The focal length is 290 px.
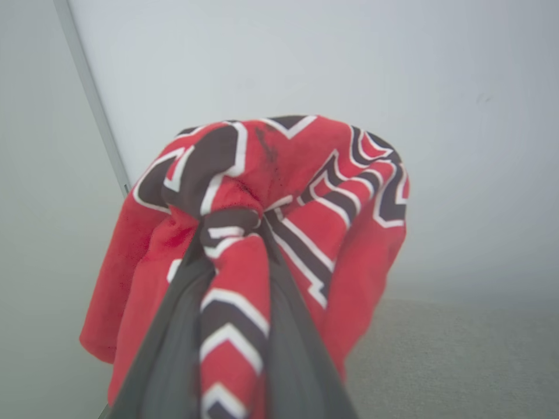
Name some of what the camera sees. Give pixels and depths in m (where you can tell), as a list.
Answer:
- garment (282, 175)
- thin metal strip (94, 99): 0.497 m

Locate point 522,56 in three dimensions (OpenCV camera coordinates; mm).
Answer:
(328, -207, 398)

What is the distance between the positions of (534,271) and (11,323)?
2.842 feet

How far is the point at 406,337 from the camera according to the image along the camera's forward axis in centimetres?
38.8

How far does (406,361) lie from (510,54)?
0.426m

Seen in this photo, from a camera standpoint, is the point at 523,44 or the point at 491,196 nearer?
the point at 523,44

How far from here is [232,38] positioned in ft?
1.535

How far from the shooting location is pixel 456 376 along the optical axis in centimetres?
33.6

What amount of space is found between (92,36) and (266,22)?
1.222 feet

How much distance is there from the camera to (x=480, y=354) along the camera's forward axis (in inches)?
14.26

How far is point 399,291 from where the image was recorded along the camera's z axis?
61.3cm

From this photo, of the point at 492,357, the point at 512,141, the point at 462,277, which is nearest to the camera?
the point at 492,357

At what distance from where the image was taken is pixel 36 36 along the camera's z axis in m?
0.388

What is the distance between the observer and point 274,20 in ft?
1.450

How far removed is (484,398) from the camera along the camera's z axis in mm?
312

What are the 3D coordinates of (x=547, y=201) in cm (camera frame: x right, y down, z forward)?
(41.8, -1.2, 47.5)

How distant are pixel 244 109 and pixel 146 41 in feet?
0.757

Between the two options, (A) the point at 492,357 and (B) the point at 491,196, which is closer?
(A) the point at 492,357
